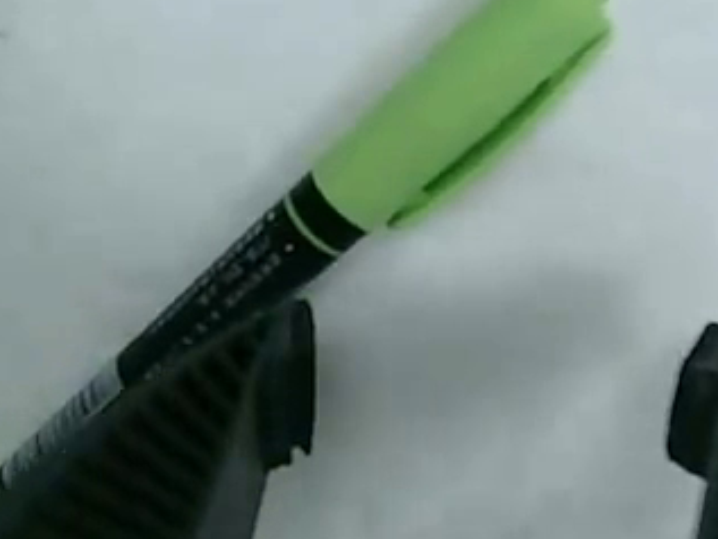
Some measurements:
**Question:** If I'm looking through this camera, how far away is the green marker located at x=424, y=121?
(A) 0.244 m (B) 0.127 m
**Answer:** (B)

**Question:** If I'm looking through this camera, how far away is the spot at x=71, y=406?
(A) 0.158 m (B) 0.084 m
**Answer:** (A)

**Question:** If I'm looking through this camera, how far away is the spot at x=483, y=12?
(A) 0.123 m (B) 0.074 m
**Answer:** (A)

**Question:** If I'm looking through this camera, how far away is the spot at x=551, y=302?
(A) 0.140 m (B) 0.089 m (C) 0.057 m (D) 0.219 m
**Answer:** (A)

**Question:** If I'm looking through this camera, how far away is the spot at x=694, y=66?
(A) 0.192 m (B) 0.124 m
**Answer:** (B)

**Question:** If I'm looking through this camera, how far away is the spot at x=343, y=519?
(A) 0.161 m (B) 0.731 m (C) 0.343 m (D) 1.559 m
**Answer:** (A)

